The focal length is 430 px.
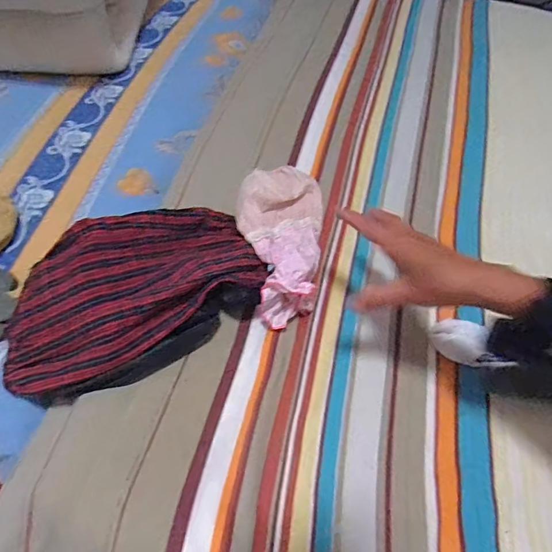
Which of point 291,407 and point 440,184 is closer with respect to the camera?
point 291,407

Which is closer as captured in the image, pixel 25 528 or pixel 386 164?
pixel 25 528

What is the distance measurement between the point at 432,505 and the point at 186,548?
0.235 metres

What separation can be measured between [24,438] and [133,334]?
181 mm

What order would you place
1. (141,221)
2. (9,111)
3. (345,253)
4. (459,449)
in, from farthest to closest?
(9,111)
(345,253)
(141,221)
(459,449)

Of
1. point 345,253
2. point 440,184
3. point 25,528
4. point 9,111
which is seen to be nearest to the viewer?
point 25,528

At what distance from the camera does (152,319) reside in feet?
1.503

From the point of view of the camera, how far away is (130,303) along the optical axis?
450mm

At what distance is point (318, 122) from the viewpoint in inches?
27.75

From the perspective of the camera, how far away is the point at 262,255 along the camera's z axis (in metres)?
0.542

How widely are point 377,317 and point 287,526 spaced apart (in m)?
0.250

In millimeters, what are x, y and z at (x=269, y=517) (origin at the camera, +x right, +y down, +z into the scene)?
(-6, 234, 415)

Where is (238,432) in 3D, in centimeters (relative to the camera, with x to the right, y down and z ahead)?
(-3.9, 16.6, 45.4)

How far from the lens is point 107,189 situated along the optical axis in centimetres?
65.5

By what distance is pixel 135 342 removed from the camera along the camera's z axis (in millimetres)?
454

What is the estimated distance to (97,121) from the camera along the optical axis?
75.3 cm

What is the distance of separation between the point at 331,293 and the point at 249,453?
0.216 metres

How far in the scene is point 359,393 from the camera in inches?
19.21

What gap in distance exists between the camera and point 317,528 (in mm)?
412

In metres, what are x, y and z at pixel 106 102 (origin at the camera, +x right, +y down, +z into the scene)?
(-0.310, -0.318, 0.782)

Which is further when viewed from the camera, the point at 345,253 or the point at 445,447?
the point at 345,253

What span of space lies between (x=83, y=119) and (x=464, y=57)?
2.376 feet

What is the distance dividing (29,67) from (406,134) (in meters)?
0.716
